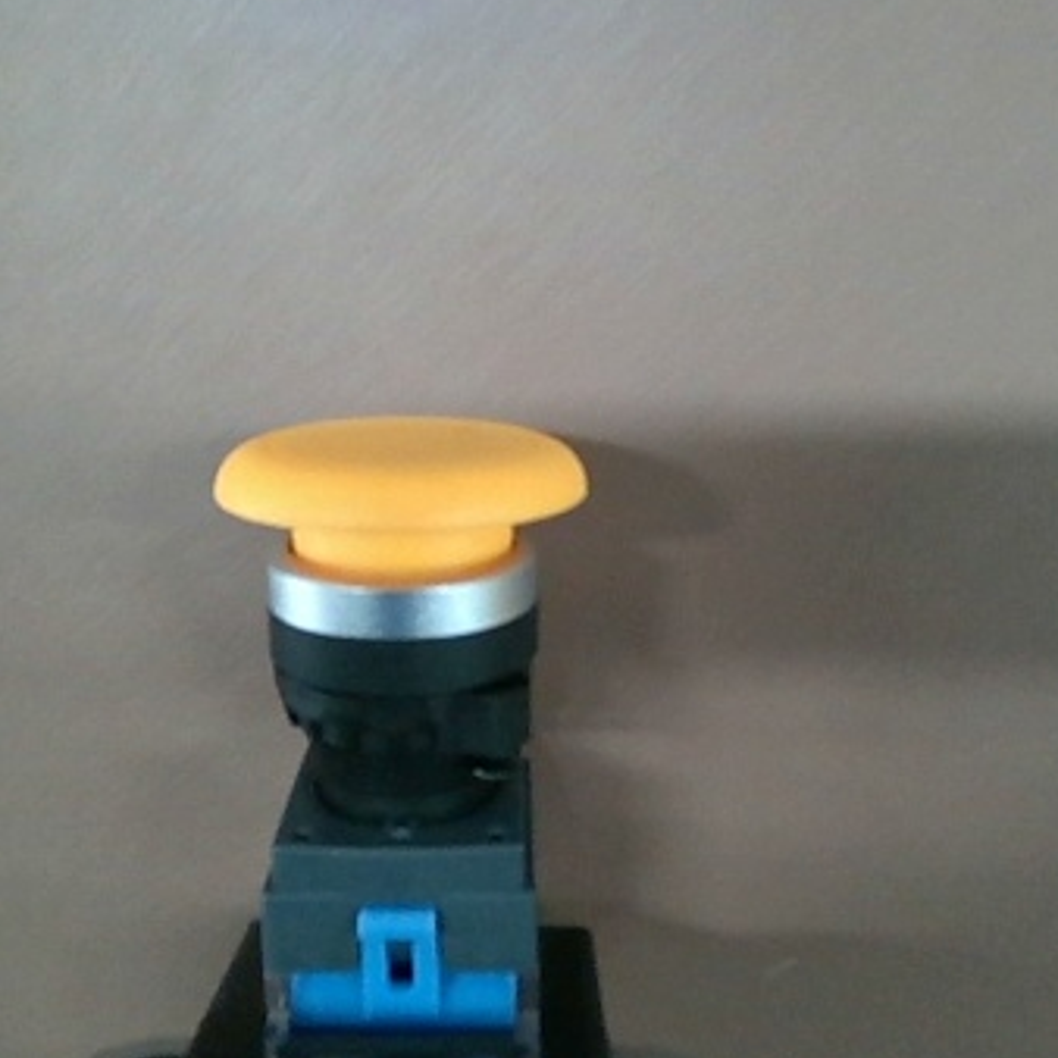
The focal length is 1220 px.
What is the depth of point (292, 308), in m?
0.153
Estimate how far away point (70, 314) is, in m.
0.157
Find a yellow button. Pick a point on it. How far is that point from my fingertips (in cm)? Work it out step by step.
Where the fingertips would meet: at (426, 996), depth ≈ 16.4 cm
Yellow button: at (395, 502), depth ≈ 12.4 cm
Forward = object depth − fingertip depth = 12.4 − 16.4 = -4.0 cm
Right of the fingertips ≈ 0.0 cm
Down from the fingertips ≈ -6.5 cm
Distance = √(forward² + right² + down²) = √((-4.0)² + 0.0² + (-6.5)²) = 7.6 cm
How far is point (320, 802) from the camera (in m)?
0.136
